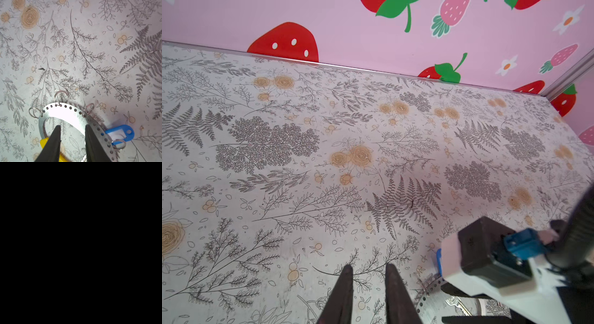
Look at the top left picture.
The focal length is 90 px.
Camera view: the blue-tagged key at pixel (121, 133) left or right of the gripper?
right
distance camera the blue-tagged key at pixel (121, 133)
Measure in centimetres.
about 12.5 cm
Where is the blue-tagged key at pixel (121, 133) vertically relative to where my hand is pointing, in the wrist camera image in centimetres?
down 3.2 cm
